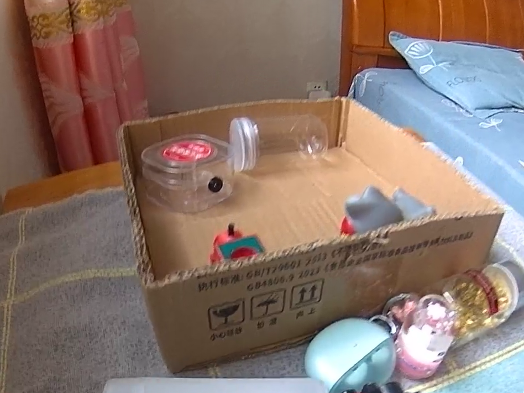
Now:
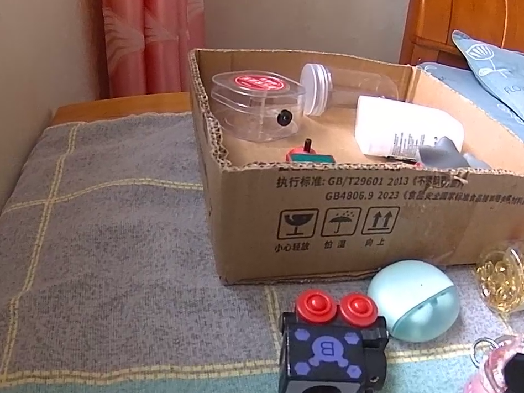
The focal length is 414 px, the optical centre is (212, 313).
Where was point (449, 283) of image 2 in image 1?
[384, 337]
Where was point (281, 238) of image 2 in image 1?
[214, 329]
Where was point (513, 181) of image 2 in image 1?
[438, 225]
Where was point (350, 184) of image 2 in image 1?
[268, 273]
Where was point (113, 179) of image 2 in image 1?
[63, 274]
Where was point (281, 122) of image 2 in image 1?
[212, 189]
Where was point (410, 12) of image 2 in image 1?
[344, 21]
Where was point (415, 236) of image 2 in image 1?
[346, 298]
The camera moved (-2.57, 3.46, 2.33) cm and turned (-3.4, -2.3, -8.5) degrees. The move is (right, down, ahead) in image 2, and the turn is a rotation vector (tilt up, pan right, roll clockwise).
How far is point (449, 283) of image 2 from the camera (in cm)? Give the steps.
In image 1: (384, 337)
Lens distortion: too large to triangulate
Depth ≈ 21.2 cm
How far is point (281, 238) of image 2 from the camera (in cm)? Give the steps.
In image 1: (214, 329)
Lens distortion: small
With the camera's turn undone = (214, 329) rotated by (3.4, 2.3, 8.5) degrees = (230, 306)
Disparity in y = 306 − 238 = 68 px
Pixels from centre = 306 − 313 = -7 px
Depth = (focal length × move down − pixels from centre × move ahead) / disparity = (414 × 3.46 − (-7) × 2.33) / 68 = (1432.44 − (-16.31)) / 68 = 1448.75 / 68 = 21.3 cm
